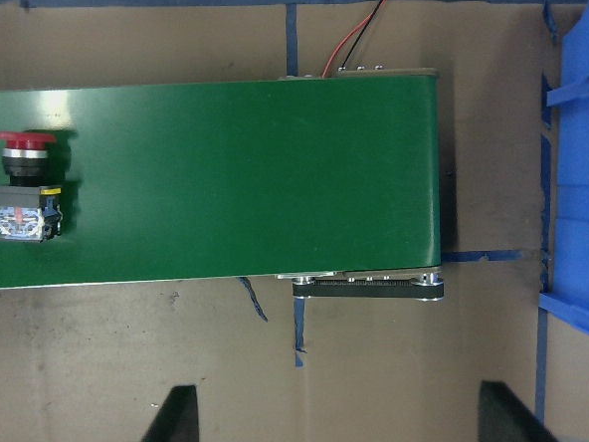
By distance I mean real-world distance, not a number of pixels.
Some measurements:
* **the spot at pixel (574, 19) to the spot at pixel (401, 274) dist:** 296 millimeters
* **closest to lens, the spot at pixel (42, 438) or the spot at pixel (169, 250):** The spot at pixel (169, 250)
* **the spot at pixel (380, 57) camera range:** 422 millimeters
* **farther from camera (the spot at pixel (401, 274) vs the spot at pixel (353, 432)):** The spot at pixel (353, 432)
* **farther from viewpoint the spot at pixel (56, 223) vs the spot at pixel (574, 19):** The spot at pixel (574, 19)
* **distance from the spot at pixel (56, 223) to the spot at pixel (380, 57):** 310 millimeters
